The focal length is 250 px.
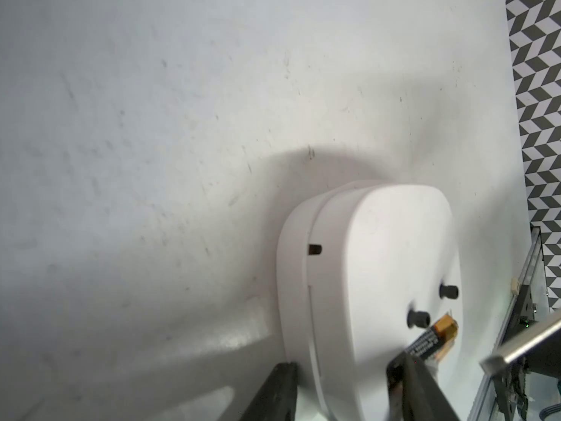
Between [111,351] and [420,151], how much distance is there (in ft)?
0.642

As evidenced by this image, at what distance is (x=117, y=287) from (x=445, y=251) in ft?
0.428

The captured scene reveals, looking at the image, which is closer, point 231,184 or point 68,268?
point 68,268

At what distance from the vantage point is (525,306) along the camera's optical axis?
31.3 cm

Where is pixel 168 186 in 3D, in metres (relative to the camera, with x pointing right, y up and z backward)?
(-0.032, 0.006, -0.082)

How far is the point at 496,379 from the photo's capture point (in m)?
0.236

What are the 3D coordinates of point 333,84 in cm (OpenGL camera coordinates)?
(2.8, 5.8, -12.7)

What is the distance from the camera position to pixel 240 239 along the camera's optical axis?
0.093 meters

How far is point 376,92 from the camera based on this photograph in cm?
14.9

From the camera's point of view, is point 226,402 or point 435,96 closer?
point 226,402

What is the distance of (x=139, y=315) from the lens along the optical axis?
7.6cm

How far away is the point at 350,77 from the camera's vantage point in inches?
5.34

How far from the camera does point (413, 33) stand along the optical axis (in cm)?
18.1

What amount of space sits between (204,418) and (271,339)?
0.029 m

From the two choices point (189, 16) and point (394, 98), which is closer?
point (189, 16)

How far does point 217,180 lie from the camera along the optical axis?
9.0 cm

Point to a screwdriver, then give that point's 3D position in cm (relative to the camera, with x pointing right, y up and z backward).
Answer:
[555,320], at (11.9, -4.4, -8.9)
